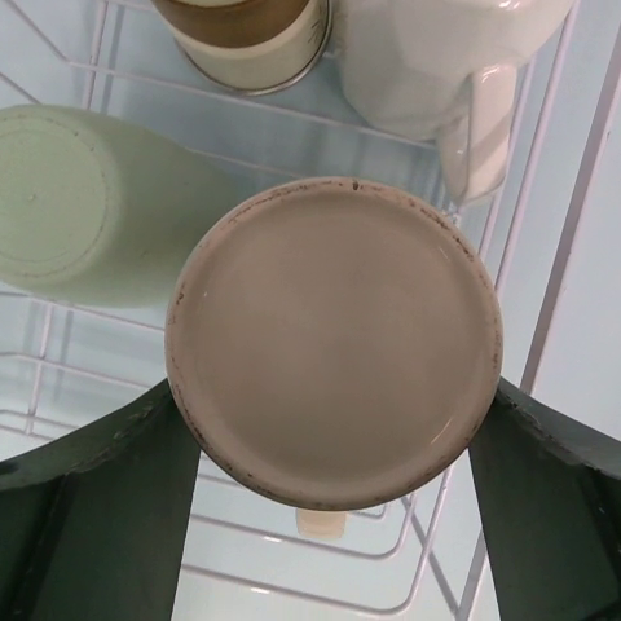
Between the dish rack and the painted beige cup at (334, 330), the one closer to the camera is the painted beige cup.
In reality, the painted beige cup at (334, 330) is 74 mm wide.
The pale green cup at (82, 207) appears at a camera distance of 145 mm.
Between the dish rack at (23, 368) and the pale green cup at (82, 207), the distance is 181 mm.
